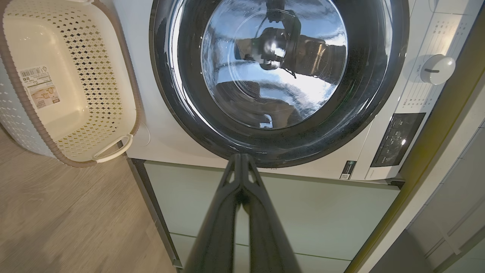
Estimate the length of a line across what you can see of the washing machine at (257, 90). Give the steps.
True size ≈ 68.0 cm
Endpoints: (140, 90), (441, 90)
Size in the image = 441 − 140 = 301 px
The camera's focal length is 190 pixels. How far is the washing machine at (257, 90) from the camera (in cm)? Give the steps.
Depth = focal length × true size / size in the image = 190 × 68.0 / 301 = 42.9 cm
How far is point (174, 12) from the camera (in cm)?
35.5
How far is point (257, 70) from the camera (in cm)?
40.7
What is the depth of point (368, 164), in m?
0.461
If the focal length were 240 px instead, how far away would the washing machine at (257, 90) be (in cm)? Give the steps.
Depth = focal length × true size / size in the image = 240 × 68.0 / 301 = 54.2 cm
